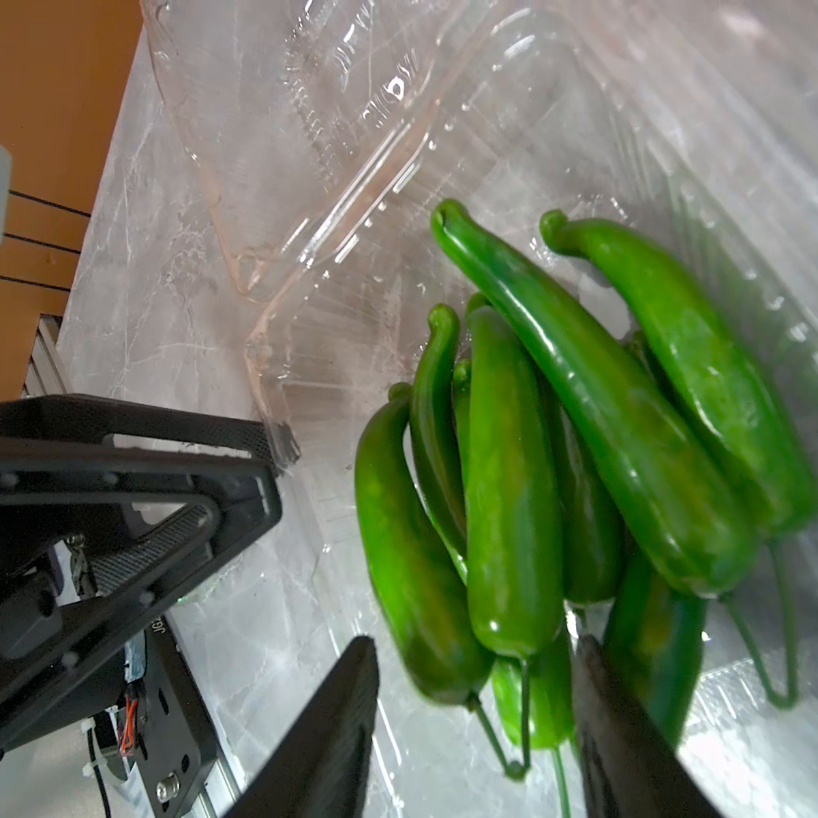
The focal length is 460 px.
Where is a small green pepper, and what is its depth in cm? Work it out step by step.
Position in the image: (733, 413)
Edges: (588, 219), (811, 519)
Size in pixels = √((811 − 588)² + (519 − 219)²) = 374 px
True size ≈ 8.6 cm
Distance from the camera = focal length × true size / size in pixels = 460 × 8.6 / 374 = 10.6 cm
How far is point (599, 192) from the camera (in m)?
0.146
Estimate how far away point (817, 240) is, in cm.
11.5
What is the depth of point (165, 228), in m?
0.305
